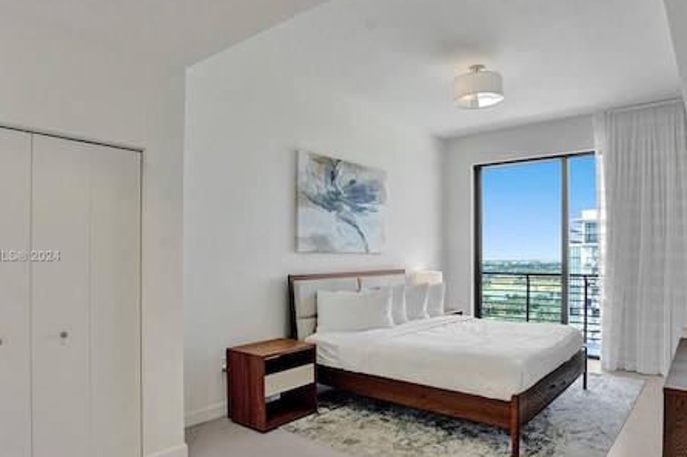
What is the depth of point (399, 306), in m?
4.785
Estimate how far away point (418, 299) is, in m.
5.016
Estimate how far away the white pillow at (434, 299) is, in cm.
532.8
